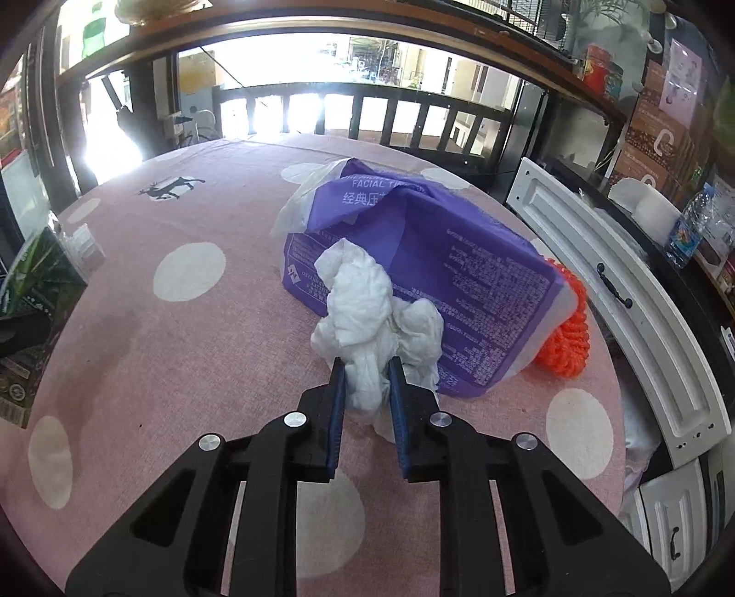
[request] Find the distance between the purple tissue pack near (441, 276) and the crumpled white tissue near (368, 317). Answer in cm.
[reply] 4.4 centimeters
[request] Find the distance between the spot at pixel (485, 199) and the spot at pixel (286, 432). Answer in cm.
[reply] 36.0 centimeters
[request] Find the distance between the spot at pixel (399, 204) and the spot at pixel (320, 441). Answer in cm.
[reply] 10.2 centimeters
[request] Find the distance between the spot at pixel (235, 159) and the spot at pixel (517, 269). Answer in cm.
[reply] 41.3 centimeters
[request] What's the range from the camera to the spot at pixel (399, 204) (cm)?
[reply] 12.4 centimeters
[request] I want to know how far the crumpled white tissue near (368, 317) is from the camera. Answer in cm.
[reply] 10.7 centimeters
